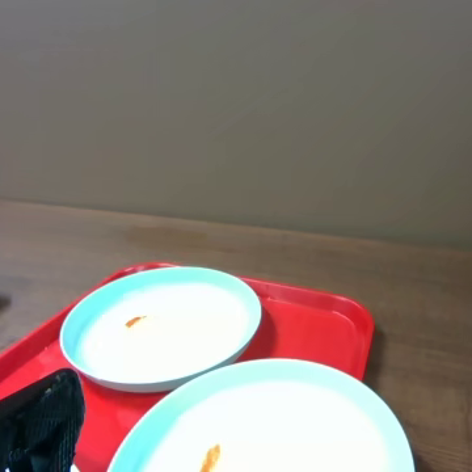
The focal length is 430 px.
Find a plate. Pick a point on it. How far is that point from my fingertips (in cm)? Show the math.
Where the fingertips would meet: at (286, 390), depth ≈ 9.5 cm
Plate: at (274, 414), depth ≈ 32.2 cm
Ahead = object depth - fingertip depth = 32.2 - 9.5 = 22.7 cm
Right of the fingertips ≈ -0.9 cm
Down from the fingertips ≈ 10.2 cm
Distance = √(ahead² + right² + down²) = √(22.7² + (-0.9)² + 10.2²) = 24.9 cm
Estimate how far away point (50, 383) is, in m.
0.083
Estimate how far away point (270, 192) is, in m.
0.647
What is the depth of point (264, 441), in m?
0.302
